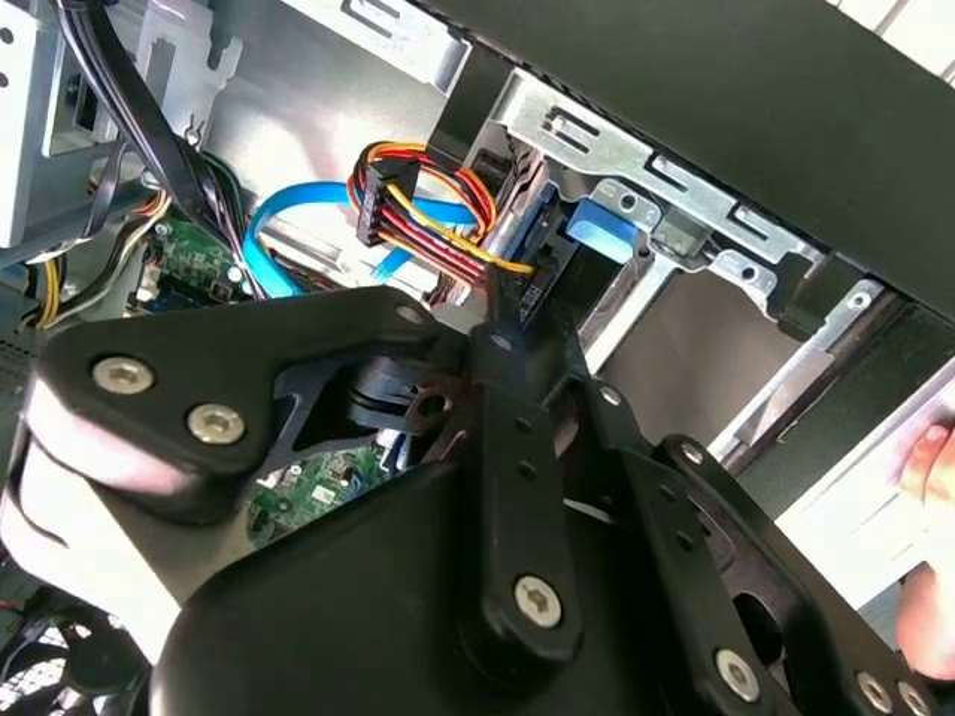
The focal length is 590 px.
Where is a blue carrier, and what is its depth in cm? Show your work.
Pixel: (597, 230)
Edge pixels: (573, 215), (634, 247)
Apparent span = sqrt((634 - 573)^2 + (247 - 215)^2) = 69 px
True span: about 1.6 cm
Depth = focal length * true span / apparent span = 590 * 1.6 / 69 = 13.7 cm
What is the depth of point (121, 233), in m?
0.30
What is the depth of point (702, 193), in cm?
12.8
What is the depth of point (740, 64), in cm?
11.2
